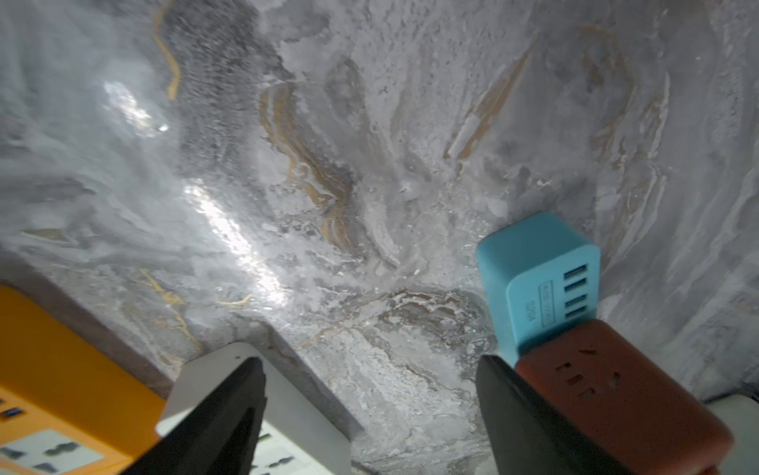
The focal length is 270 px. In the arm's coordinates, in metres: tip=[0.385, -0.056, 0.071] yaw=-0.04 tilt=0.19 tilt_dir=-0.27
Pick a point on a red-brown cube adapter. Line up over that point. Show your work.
Red-brown cube adapter: pixel (589, 371)
Where the gripper would land: (353, 265)
Error right in the picture ≈ 0.109 m
Error up in the picture ≈ -0.034 m
Picture right, in the arm's axes = (cos(yaw), sin(yaw)) = (cos(-0.04), sin(-0.04)) = (0.999, -0.040)
Picture up, in the arm's axes = (-sin(yaw), cos(yaw)) = (0.040, 0.999)
Move = error right × picture right + error up × picture up = 0.109 × (0.999, -0.040) + (-0.034) × (0.040, 0.999) = (0.108, -0.038) m
Target = tip + move = (0.385, -0.056) + (0.108, -0.038) = (0.493, -0.094) m
Distance to move = √(0.108² + (-0.038)²) = 0.114 m
Lined up to begin with (within 0.02 m)? 0.114 ≥ 0.02, so no
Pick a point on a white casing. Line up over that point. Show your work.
White casing: pixel (304, 437)
Where the gripper would land: (353, 265)
Error right in the picture ≈ -0.039 m
Error up in the picture ≈ -0.115 m
Picture right, in the arm's axes = (cos(yaw), sin(yaw)) = (cos(-0.04), sin(-0.04)) = (0.999, -0.040)
Picture up, in the arm's axes = (-sin(yaw), cos(yaw)) = (0.040, 0.999)
Move = error right × picture right + error up × picture up = -0.039 × (0.999, -0.040) + (-0.115) × (0.040, 0.999) = (-0.044, -0.113) m
Target = tip + move = (0.385, -0.056) + (-0.044, -0.113) = (0.341, -0.169) m
Distance to move = √((-0.044)² + (-0.113)²) = 0.121 m
Lined up to begin with (within 0.02 m)? 0.121 ≥ 0.02, so no
